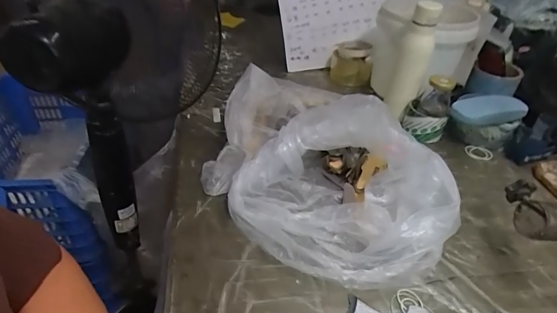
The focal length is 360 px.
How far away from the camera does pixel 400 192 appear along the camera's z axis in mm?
508

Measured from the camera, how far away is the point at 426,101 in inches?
29.94

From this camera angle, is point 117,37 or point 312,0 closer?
point 117,37

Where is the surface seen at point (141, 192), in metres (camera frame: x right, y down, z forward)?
(-0.290, 0.077, 0.770)

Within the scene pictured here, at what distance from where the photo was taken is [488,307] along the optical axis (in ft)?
1.476

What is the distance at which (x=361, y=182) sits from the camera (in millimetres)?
580

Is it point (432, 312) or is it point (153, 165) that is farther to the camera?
point (153, 165)

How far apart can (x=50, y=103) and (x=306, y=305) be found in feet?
4.093

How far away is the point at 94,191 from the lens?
82.7cm

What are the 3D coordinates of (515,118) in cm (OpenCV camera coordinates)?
(45.3, -7.3, 69.6)

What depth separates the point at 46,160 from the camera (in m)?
1.281

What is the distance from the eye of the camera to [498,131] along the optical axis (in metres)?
0.705

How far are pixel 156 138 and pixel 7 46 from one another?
0.619 metres

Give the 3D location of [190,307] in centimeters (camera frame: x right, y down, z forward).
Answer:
(-10.2, 17.5, 42.0)

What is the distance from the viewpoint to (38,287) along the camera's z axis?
12.62 inches

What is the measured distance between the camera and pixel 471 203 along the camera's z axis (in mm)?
601

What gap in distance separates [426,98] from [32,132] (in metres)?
1.293

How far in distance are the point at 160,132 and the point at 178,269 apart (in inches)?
26.20

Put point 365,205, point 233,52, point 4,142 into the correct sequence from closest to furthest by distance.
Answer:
point 365,205
point 233,52
point 4,142

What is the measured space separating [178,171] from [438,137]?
0.515 meters

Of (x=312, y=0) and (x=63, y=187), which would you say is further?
(x=312, y=0)

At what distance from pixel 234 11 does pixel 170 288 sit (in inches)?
41.43

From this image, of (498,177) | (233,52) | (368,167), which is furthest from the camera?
(233,52)
